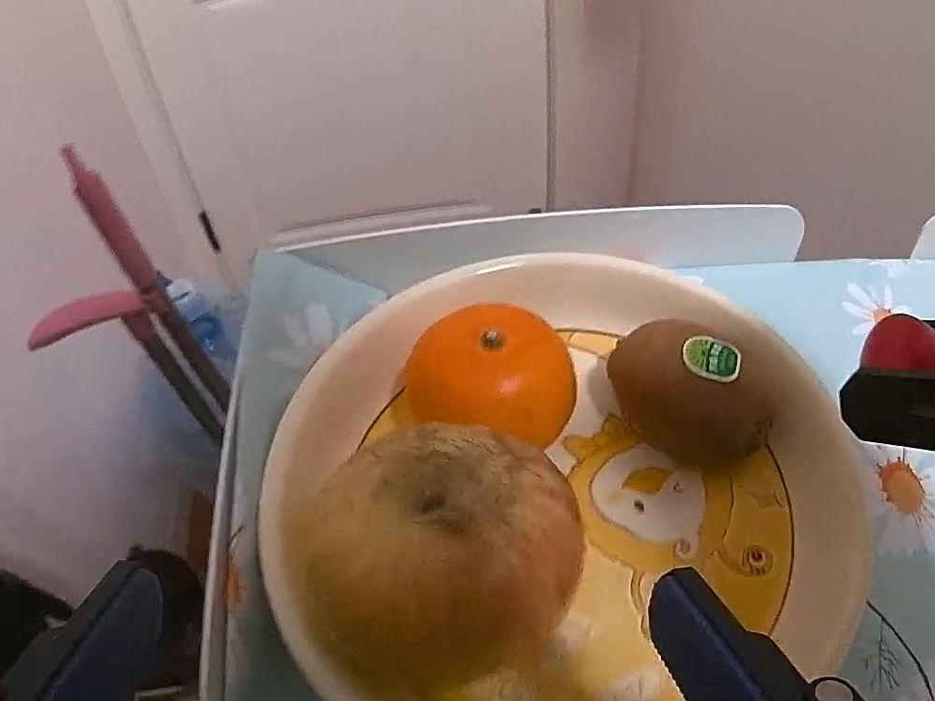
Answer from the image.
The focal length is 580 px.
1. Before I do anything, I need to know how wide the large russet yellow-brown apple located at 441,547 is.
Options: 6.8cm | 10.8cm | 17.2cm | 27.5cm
6.8cm
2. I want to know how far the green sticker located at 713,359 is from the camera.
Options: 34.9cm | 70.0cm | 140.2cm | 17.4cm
17.4cm
